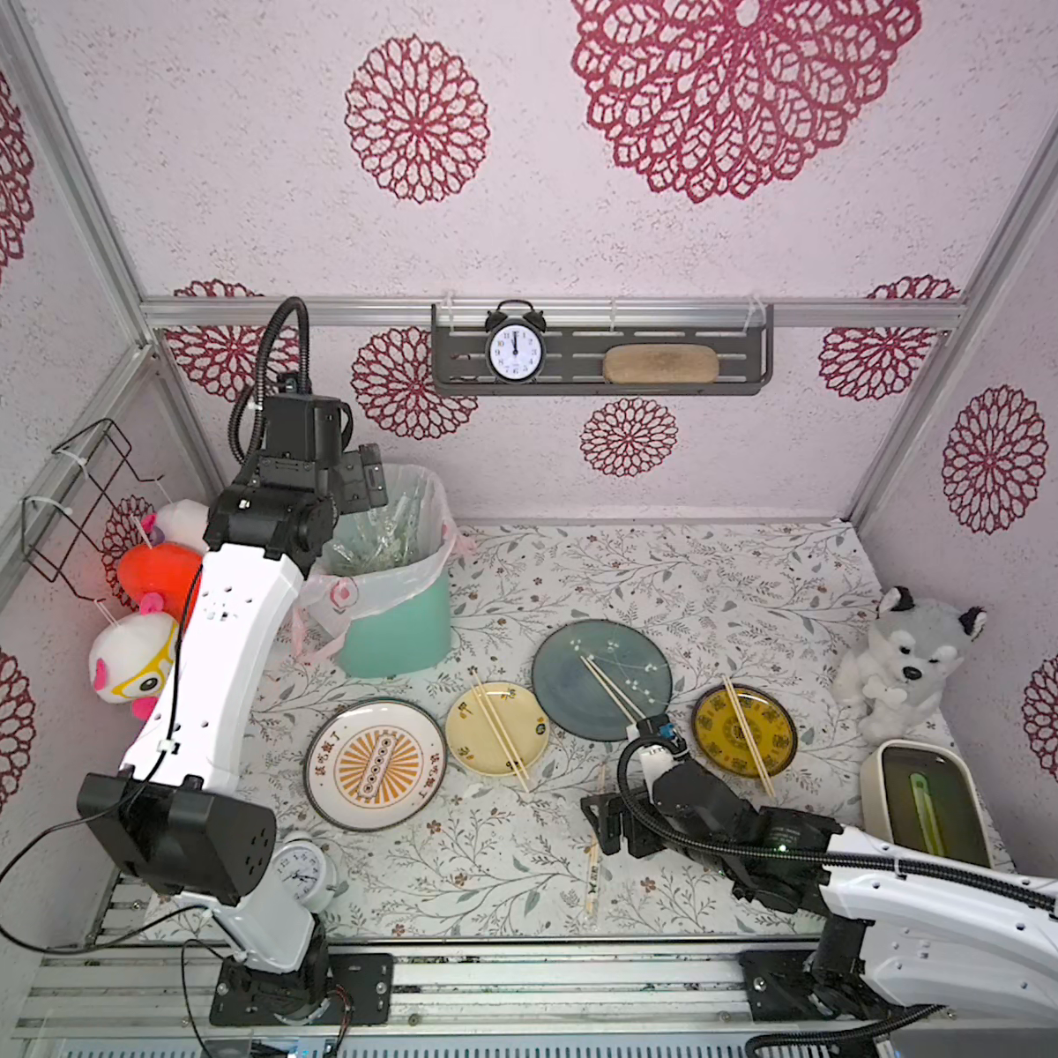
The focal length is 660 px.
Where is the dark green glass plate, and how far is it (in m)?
(569, 695), 0.995 m
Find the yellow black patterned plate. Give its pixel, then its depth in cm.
(718, 733), 96.3 cm
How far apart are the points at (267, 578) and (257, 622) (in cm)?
3.5
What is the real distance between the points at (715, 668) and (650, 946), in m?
0.42
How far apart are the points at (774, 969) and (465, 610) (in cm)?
66.3
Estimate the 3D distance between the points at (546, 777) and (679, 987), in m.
0.29
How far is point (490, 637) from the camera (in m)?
1.07
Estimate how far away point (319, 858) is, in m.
0.81
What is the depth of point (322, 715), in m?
0.99
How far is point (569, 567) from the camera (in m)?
1.18
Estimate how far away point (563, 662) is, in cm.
102.1
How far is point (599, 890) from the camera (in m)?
0.82
